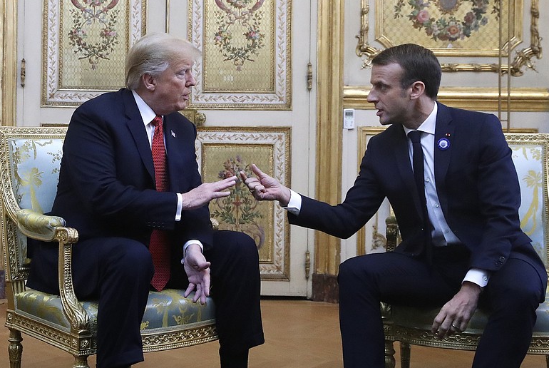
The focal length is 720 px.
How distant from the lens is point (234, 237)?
2.38 metres

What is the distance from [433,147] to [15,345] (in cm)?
153

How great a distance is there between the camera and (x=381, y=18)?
4238 mm

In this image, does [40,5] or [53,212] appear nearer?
[53,212]

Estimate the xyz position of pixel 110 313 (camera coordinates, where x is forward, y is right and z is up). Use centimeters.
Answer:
(202, -46, -36)

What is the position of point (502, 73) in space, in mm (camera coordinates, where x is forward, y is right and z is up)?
(4167, 1315, 636)

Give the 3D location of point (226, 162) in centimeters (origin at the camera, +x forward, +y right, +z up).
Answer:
(436, -29, 13)

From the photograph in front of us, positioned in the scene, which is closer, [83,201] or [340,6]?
[83,201]

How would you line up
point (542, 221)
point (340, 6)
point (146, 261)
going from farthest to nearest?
point (340, 6) → point (542, 221) → point (146, 261)

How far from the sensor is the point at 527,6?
13.6 ft

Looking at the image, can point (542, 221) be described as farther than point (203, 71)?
No

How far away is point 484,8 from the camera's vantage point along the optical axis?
4.19 metres

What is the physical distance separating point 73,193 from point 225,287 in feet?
1.91

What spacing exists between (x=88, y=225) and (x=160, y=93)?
19.4 inches

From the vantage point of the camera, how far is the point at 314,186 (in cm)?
432

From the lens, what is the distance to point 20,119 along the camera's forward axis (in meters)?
4.34

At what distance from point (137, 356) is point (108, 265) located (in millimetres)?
273

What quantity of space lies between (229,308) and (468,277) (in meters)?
0.73

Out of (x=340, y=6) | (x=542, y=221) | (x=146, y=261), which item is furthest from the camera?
(x=340, y=6)

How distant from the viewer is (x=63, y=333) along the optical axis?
214 centimetres

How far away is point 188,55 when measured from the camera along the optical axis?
7.93ft

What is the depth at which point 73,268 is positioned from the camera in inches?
86.4

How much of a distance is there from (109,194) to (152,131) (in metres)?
0.33
